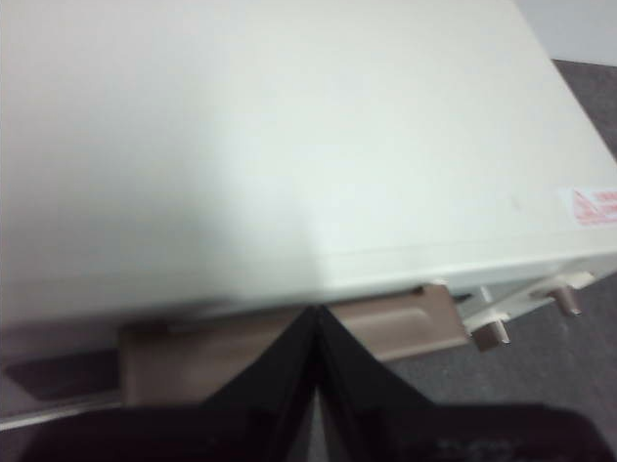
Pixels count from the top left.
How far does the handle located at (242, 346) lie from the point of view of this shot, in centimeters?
15.8 centimeters.
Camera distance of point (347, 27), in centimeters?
25.3 centimeters.
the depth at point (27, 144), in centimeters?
16.6 centimeters.
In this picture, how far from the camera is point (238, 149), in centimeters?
19.1 centimeters.
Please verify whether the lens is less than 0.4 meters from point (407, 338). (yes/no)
Yes.
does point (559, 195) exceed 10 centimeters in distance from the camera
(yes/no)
Yes.
